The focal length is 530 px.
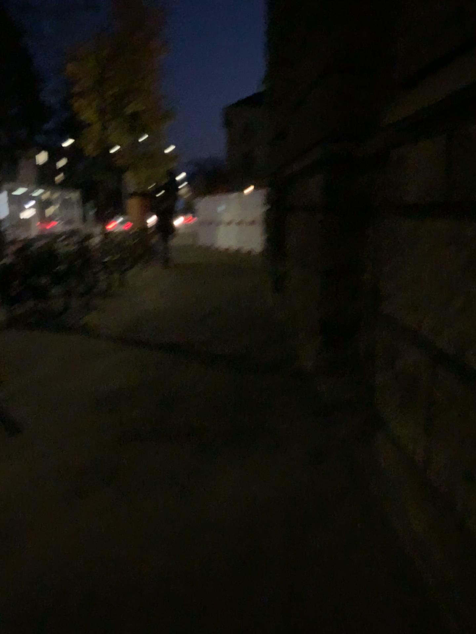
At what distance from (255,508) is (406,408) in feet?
2.67

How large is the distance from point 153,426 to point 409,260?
1924 millimetres

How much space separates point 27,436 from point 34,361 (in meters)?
1.77

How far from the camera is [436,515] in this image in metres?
2.00

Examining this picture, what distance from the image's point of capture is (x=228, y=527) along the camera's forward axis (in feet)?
7.45

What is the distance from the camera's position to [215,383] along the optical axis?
414 centimetres

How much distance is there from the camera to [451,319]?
1.85m

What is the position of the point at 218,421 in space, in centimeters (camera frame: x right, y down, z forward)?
(-12, 72, 342)

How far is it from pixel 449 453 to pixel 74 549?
1.50 meters

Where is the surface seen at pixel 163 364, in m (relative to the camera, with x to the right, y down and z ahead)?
(-0.65, 0.48, 4.69)

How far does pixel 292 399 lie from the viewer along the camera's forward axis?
12.3ft

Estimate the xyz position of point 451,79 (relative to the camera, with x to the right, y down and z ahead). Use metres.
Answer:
(0.75, -0.80, 1.85)

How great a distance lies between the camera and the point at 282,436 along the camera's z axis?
10.4ft

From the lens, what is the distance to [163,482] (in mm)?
2652

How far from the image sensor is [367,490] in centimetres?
252

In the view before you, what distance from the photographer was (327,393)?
12.4 feet

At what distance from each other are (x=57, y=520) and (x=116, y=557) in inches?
16.4
